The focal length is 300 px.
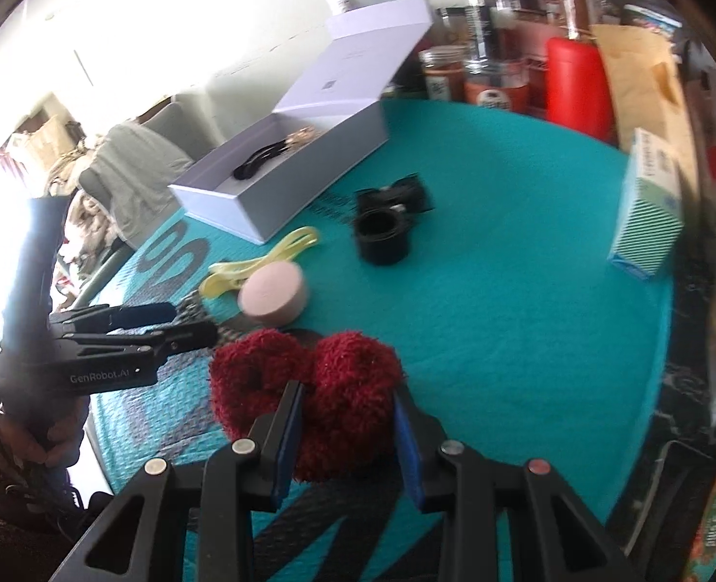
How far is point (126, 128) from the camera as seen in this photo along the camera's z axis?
66.7 cm

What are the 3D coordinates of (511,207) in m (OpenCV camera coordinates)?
(0.137, -0.075, 0.232)

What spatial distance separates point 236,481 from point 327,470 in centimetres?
6.1

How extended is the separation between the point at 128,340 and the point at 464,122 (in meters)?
0.404

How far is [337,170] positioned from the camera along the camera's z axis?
1.060 feet

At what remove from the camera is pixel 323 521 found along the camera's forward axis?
0.119 metres

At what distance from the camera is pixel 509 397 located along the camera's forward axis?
14.1 cm

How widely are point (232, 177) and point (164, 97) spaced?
1013mm

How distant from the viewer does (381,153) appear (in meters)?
0.345

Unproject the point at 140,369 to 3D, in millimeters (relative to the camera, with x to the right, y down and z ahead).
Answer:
(-109, 38, 117)

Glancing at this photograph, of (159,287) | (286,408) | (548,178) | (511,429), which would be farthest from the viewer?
(159,287)

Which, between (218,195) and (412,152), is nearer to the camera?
(218,195)

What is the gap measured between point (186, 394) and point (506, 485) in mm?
218

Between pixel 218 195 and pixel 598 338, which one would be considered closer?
pixel 598 338

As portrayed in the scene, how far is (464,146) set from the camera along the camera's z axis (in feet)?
1.005

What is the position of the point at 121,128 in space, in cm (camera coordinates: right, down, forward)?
(-78.6, -57.0, 65.3)

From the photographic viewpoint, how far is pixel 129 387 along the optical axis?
11.3 cm

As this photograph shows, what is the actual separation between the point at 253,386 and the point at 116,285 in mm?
402

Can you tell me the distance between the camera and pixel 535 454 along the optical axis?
117 mm

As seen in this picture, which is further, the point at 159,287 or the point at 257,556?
the point at 159,287

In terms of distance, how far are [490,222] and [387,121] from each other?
261 mm

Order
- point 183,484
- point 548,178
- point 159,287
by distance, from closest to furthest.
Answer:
point 183,484 < point 548,178 < point 159,287

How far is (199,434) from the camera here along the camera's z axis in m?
0.167
